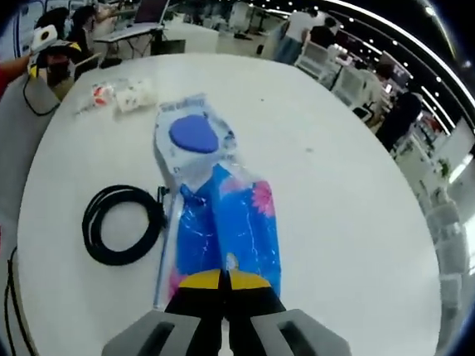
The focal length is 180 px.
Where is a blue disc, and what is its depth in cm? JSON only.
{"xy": [191, 137], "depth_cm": 27.0}
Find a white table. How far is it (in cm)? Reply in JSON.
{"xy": [344, 204], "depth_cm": 27.6}
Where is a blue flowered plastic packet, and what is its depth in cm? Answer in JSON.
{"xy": [226, 228], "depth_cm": 13.2}
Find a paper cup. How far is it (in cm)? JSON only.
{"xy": [138, 94], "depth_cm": 27.7}
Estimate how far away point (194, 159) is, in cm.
24.2
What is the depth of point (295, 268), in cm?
20.1
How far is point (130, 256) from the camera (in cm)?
16.9
